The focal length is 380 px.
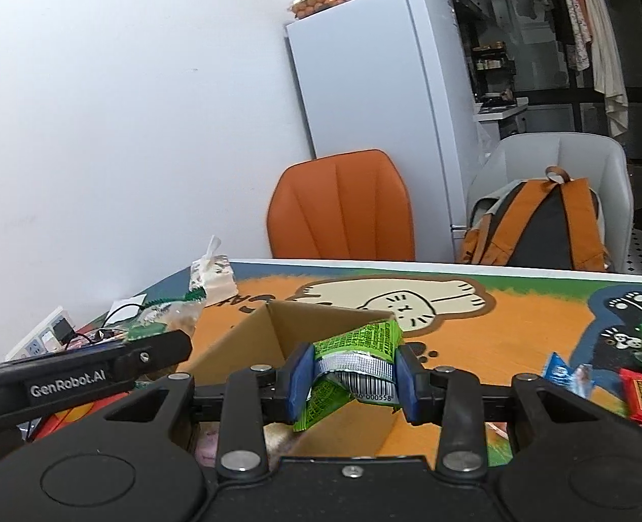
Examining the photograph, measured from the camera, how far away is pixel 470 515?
0.04 m

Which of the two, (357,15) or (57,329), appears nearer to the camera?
(57,329)

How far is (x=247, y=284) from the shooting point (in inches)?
29.79

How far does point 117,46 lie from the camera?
0.78 m

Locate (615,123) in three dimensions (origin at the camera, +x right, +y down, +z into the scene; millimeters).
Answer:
(1925, -922, 1818)

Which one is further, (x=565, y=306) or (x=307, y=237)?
(x=307, y=237)

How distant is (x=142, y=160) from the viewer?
897mm

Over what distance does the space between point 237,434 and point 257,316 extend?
33.3 cm

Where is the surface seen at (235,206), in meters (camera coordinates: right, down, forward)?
(-0.268, -0.169, 1.152)

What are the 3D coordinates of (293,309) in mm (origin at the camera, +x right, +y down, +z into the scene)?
(-29, 50, 390)

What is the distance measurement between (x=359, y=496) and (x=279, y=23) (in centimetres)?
150.9

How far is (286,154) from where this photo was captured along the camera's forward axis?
1316mm

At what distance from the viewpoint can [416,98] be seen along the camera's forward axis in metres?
1.09

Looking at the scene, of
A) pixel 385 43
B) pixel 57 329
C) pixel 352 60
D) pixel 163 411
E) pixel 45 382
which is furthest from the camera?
pixel 352 60

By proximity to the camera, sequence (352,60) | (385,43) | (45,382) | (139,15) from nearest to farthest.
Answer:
(45,382), (139,15), (385,43), (352,60)

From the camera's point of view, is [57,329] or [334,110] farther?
[334,110]

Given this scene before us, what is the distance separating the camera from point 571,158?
30.47 inches

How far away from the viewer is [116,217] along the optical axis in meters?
0.85

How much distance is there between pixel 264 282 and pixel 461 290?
38.7 centimetres

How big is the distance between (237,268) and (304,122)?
752 mm

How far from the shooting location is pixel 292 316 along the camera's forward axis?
39.5 centimetres

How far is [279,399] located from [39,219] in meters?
0.88

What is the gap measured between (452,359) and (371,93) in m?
1.02
